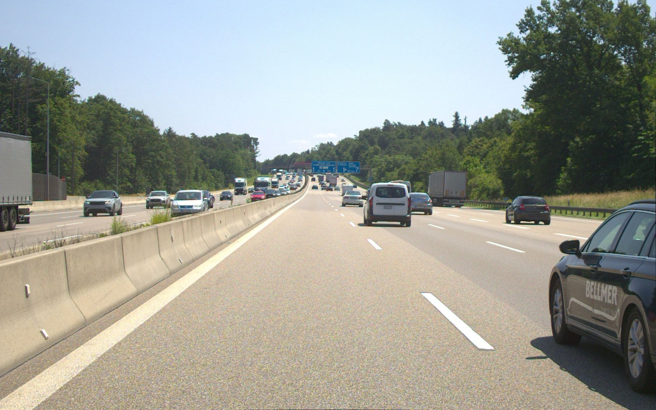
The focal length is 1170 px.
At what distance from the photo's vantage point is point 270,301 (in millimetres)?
15271

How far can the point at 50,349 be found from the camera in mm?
10315

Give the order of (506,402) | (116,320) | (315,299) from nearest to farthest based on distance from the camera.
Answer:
(506,402) < (116,320) < (315,299)

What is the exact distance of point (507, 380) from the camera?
9276 millimetres

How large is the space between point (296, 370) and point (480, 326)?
3875 mm

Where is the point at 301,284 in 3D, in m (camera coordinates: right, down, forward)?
(-0.37, 1.27, 17.81)

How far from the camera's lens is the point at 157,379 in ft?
29.8

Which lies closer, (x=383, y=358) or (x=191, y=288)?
(x=383, y=358)

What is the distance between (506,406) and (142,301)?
7633 mm

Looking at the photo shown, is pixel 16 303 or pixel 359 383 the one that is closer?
pixel 359 383

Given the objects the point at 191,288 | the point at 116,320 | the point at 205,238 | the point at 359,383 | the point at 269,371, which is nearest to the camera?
the point at 359,383

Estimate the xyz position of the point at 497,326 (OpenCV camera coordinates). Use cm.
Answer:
(191, 138, 1296)

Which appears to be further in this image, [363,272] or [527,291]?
[363,272]

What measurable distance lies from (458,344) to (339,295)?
5112 mm

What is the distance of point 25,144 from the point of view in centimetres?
4902

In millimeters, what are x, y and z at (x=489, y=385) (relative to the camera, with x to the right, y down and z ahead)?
(1277, 1431, 9122)

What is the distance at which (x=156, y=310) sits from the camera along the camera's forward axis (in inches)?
548

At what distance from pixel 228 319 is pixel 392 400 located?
502 centimetres

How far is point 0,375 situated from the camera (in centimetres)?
882

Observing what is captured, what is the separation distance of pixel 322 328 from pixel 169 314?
6.67ft

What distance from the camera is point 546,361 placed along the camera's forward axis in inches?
408

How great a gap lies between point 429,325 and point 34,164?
40.0 m

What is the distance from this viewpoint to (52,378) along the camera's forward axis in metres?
9.08
